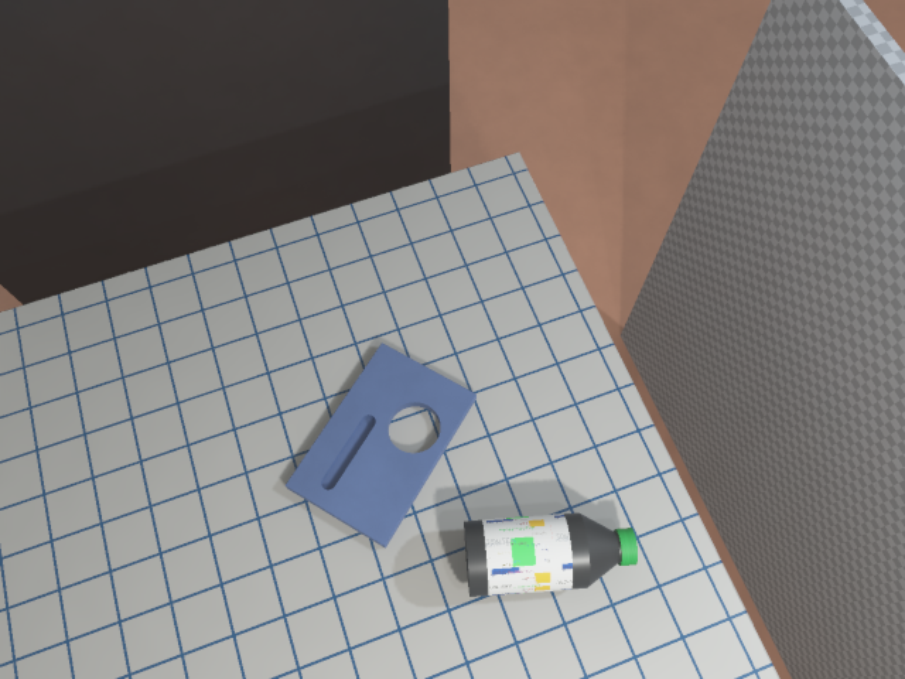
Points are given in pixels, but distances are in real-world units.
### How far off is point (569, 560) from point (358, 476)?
8 inches

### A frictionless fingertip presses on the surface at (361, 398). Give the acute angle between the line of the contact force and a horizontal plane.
90°

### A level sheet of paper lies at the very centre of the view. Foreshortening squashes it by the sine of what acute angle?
66°

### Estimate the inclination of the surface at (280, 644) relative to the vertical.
90°

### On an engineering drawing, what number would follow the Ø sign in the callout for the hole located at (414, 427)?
2 inches

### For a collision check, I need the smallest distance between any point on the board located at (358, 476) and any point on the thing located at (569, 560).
2 inches

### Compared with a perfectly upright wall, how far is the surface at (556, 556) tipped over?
74°

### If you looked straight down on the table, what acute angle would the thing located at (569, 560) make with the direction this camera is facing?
87°

